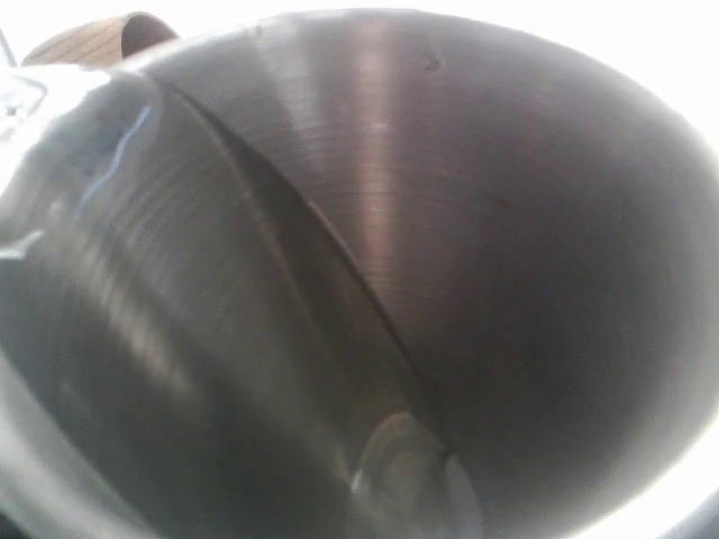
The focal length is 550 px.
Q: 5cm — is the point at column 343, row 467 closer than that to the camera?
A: No.
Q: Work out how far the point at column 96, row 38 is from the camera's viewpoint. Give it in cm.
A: Close to 25.9cm.
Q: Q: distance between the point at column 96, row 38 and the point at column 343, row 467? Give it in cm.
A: It's about 25.5cm.
